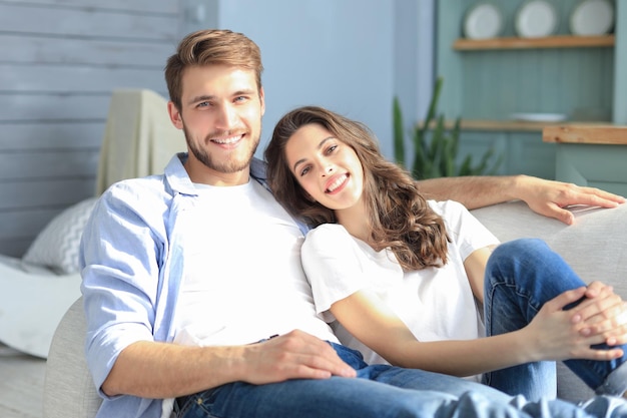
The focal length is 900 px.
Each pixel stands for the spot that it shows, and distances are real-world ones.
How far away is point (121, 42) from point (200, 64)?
282cm

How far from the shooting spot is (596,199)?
220 cm

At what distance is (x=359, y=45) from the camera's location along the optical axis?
18.6 ft

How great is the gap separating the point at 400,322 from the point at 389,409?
0.39 metres

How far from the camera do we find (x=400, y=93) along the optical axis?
5.91 m

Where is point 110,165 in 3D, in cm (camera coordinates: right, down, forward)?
(-98, -21, 436)

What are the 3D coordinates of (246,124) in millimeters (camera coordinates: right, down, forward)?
(-158, -199, 2143)

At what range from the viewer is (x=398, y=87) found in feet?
19.4

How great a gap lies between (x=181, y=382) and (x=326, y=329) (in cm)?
40

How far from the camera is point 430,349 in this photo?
5.90 feet

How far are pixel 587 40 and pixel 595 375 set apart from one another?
154 inches

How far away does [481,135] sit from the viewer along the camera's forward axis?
228 inches

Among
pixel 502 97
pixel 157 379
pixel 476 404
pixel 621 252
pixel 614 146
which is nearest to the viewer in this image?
pixel 476 404

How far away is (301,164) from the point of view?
2.12 m

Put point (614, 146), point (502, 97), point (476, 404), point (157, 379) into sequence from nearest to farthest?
point (476, 404) < point (157, 379) < point (614, 146) < point (502, 97)

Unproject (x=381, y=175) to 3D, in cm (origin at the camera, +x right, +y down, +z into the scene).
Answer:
(16, -8, 219)

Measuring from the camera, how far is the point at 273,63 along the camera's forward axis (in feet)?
16.8

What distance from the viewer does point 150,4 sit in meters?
4.84

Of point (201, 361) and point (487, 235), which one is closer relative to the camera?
point (201, 361)

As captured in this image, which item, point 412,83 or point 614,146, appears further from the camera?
point 412,83

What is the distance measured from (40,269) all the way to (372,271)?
2.35 m

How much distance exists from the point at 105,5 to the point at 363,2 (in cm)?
172

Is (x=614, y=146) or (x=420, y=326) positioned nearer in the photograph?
(x=420, y=326)
